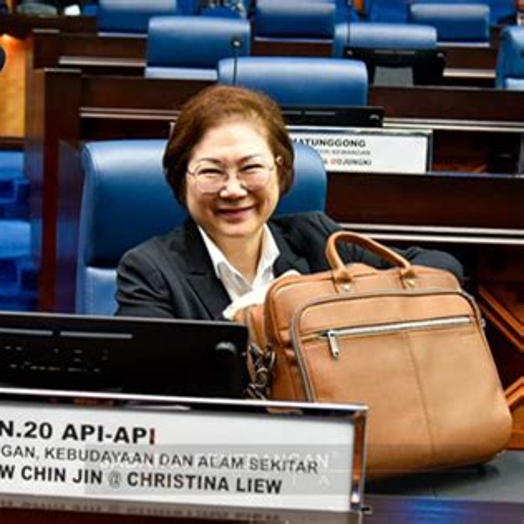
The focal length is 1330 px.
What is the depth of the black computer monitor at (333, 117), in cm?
318.0
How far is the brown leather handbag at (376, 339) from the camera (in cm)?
144.0
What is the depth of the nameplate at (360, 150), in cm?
306.2
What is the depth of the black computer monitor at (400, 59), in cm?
466.8
